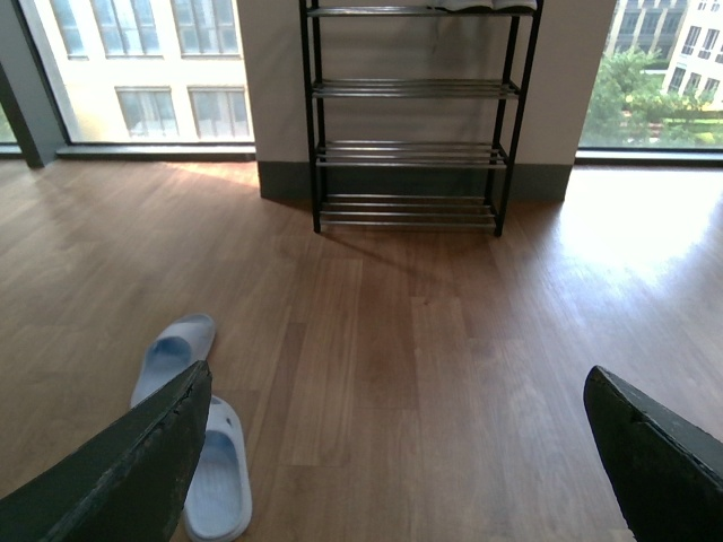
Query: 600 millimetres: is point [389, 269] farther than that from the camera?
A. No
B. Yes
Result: B
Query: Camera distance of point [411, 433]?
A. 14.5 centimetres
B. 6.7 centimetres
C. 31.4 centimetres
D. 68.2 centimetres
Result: D
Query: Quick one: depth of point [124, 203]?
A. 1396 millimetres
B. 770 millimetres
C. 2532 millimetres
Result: A
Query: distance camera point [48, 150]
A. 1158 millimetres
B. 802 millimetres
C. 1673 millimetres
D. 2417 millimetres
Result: C
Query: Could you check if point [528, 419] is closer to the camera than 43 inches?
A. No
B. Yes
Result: B
